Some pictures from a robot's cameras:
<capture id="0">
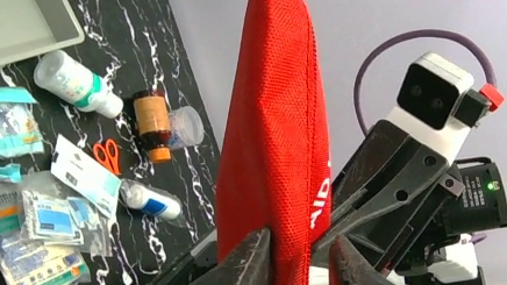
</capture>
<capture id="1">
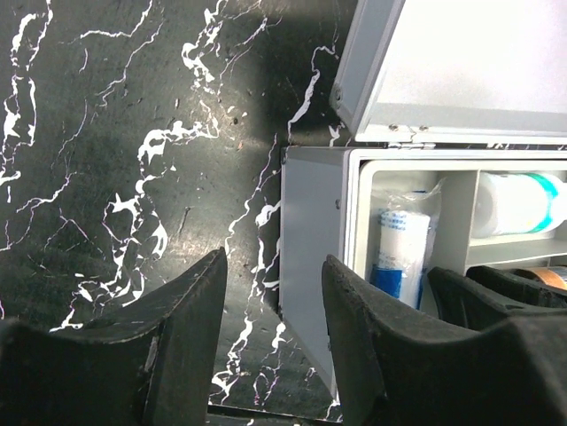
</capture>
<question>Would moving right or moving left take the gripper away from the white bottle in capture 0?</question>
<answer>right</answer>
